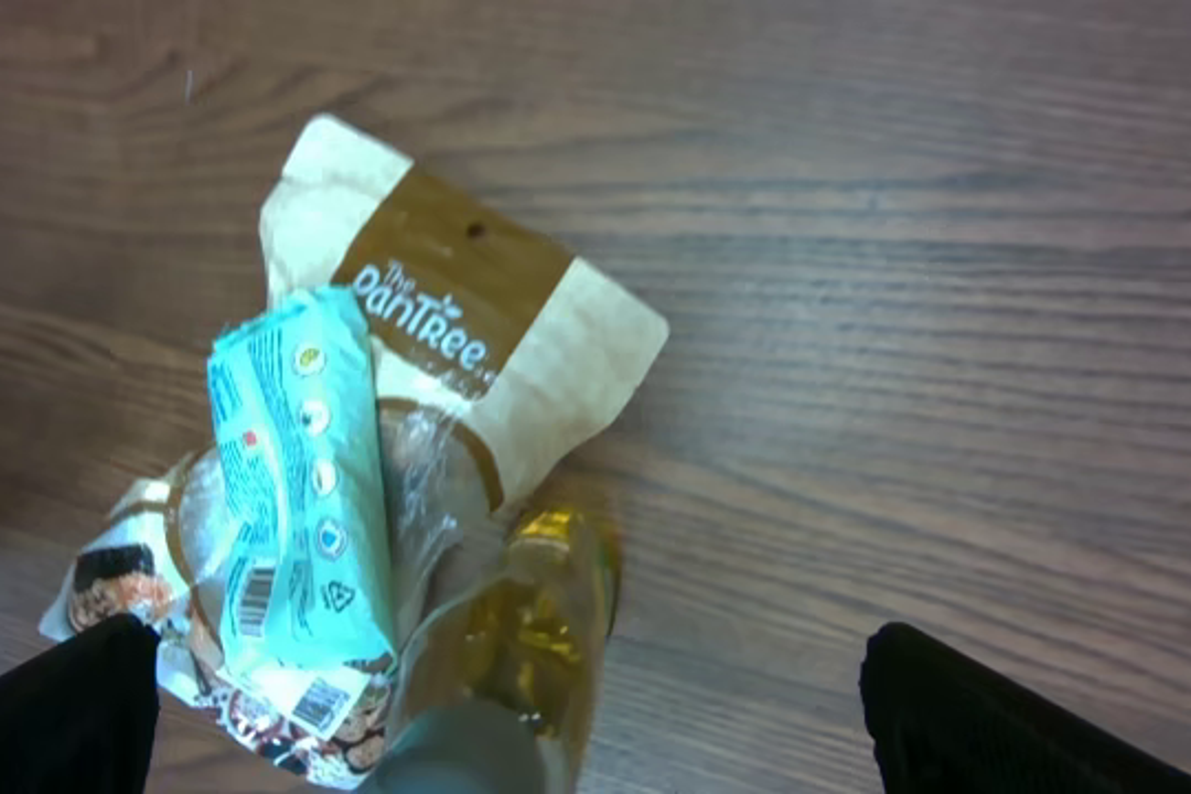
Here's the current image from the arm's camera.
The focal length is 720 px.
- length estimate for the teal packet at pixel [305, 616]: 0.12 m
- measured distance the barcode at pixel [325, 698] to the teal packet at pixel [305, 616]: 0.05 m
